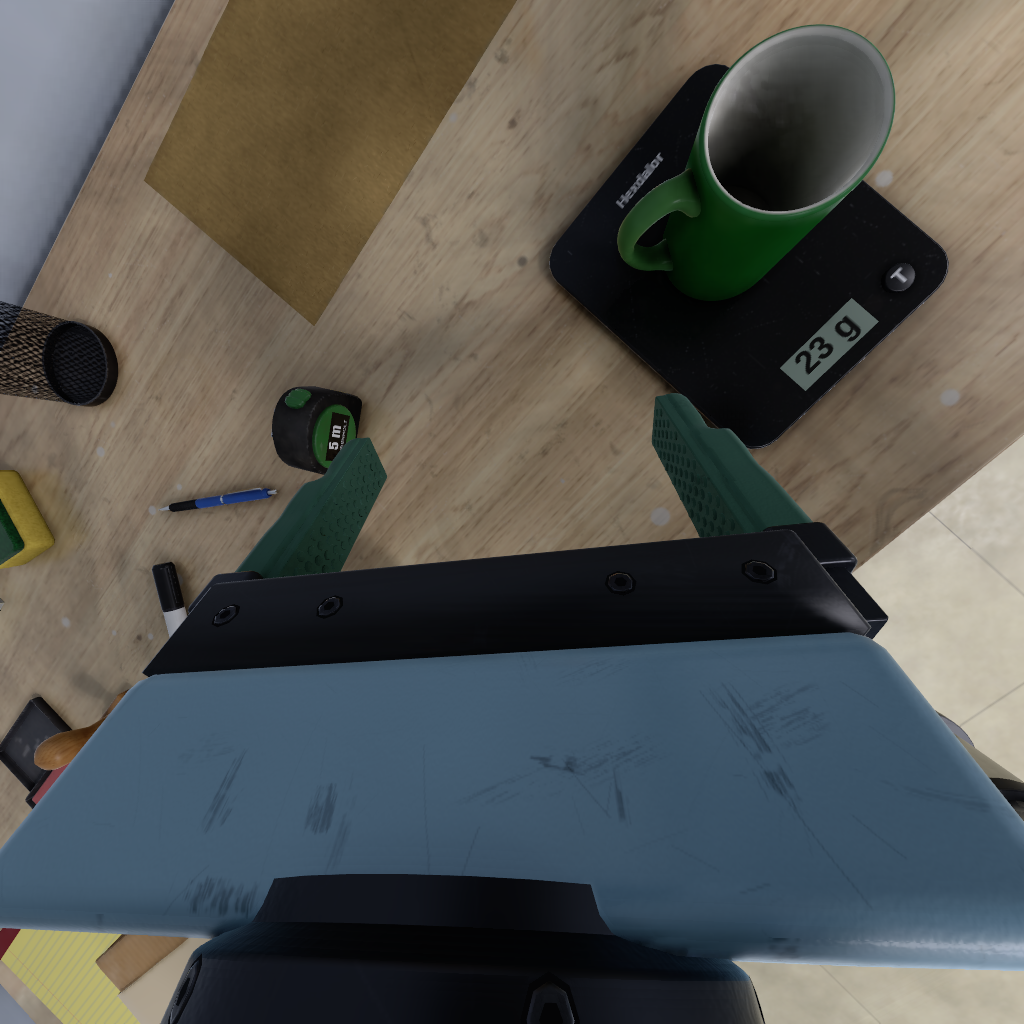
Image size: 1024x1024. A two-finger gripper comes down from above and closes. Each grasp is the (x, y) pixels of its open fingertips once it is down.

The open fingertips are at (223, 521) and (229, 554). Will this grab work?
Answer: No

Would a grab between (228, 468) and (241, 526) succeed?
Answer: Yes

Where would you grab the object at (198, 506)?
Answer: [[214, 483], [221, 516]]

